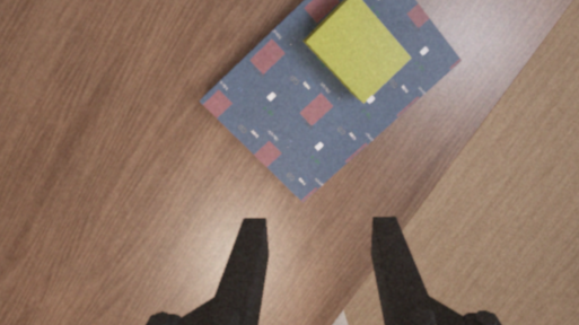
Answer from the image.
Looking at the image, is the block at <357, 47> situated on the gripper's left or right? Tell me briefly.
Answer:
My answer: right.
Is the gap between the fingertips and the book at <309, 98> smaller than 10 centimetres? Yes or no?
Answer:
No
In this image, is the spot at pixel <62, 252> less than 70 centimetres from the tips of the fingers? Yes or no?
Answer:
Yes
